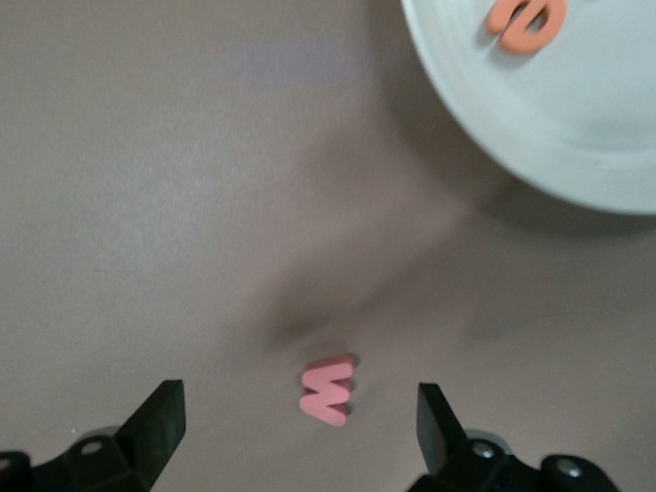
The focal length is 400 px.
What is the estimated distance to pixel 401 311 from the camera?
0.190 meters

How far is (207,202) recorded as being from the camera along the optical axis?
0.182m

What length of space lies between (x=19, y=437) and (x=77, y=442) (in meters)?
0.038

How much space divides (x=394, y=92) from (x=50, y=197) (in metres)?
0.166

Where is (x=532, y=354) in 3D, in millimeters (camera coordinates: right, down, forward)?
(98, 52, 191)

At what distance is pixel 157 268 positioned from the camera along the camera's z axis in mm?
192

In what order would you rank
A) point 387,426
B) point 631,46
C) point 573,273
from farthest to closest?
point 387,426 → point 573,273 → point 631,46

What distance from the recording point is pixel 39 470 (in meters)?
0.104

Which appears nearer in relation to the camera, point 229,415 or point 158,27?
point 158,27

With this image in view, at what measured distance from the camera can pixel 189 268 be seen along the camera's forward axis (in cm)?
19.1

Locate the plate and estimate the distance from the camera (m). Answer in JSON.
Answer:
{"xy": [574, 134], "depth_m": 0.159}

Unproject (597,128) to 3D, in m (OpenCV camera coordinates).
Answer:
(0.108, -0.048, 0.159)

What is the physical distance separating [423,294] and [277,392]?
9.0 centimetres

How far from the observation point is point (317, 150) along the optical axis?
174 millimetres

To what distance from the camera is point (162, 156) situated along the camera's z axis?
0.586 feet

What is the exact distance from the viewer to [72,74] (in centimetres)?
17.3

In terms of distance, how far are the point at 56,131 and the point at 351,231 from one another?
5.57 inches

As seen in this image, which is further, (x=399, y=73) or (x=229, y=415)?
(x=229, y=415)
